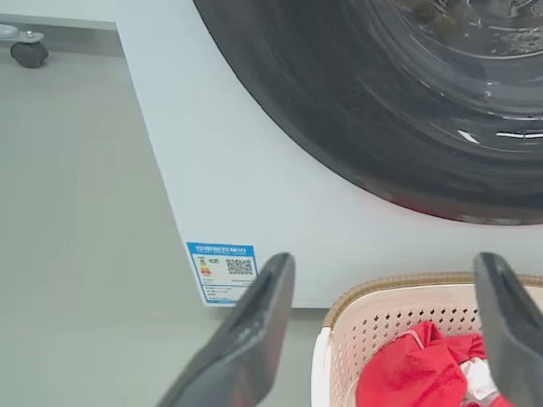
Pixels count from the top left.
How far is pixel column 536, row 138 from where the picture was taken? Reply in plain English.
From the viewpoint of this photo, pixel column 536, row 138 is 35.4 cm away.
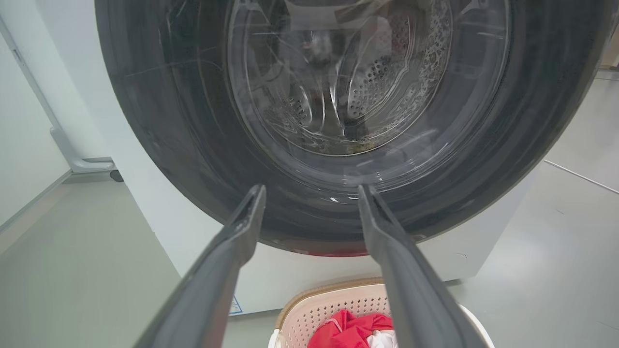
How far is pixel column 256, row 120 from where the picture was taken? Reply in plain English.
From the viewpoint of this photo, pixel column 256, row 120 is 27.9 cm away.
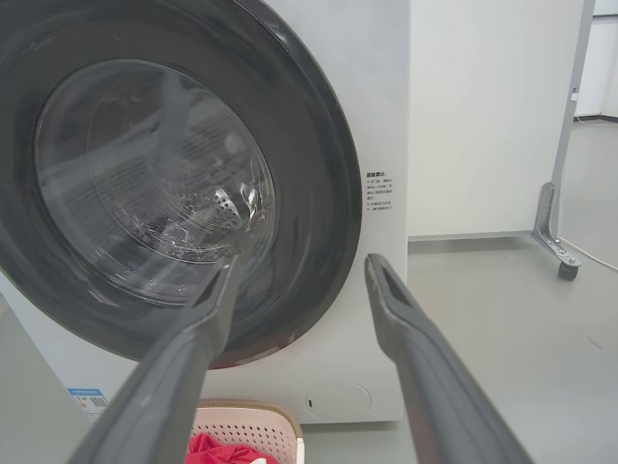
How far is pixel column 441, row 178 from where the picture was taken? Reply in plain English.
From the viewpoint of this photo, pixel column 441, row 178 is 97.3 cm away.
